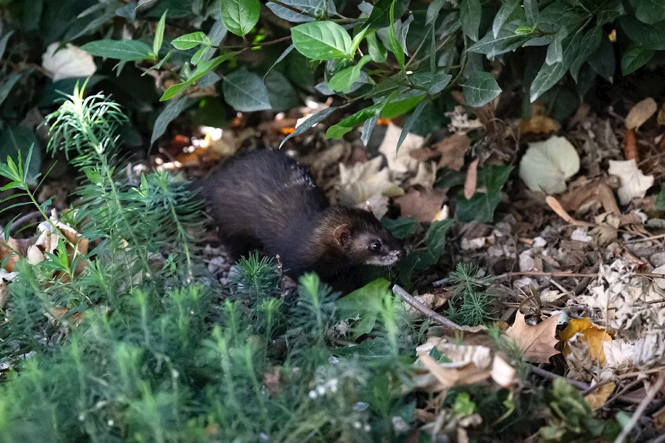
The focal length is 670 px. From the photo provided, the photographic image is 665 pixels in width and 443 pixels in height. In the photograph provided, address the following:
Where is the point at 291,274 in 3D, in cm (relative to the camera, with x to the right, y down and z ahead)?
(-23, 29, 368)

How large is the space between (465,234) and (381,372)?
1856 millimetres

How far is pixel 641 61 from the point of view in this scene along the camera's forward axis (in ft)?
10.5

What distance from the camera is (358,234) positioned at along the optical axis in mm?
3600

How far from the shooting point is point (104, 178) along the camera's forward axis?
261cm

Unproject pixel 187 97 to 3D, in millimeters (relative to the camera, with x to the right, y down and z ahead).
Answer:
(-791, -676, 3672)

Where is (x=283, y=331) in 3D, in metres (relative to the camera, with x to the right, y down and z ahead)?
(-0.20, 0.45, 2.73)

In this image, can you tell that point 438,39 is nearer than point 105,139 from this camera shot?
No

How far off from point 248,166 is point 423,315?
1.61 m

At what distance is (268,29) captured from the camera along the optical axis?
3900 millimetres

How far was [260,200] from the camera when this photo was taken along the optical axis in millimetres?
3859

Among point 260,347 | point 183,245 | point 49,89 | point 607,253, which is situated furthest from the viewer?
point 49,89

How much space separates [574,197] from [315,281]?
2168 millimetres

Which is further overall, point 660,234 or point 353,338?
point 660,234

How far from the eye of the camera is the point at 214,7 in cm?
343

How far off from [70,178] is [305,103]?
5.13 ft

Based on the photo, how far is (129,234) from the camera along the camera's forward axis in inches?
102

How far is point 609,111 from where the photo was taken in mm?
3959

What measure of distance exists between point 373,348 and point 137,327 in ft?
2.84

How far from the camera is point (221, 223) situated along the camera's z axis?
3912 mm

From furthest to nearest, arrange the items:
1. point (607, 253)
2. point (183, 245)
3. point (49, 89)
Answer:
point (49, 89) → point (607, 253) → point (183, 245)

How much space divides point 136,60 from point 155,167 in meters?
1.07

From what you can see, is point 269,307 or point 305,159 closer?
point 269,307
